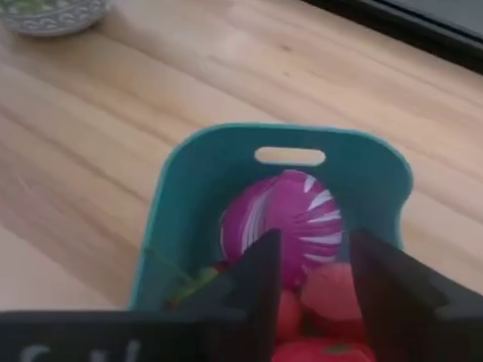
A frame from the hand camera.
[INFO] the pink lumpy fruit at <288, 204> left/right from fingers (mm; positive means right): -11
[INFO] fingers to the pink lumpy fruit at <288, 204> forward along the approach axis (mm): 34
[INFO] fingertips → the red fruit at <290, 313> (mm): 36
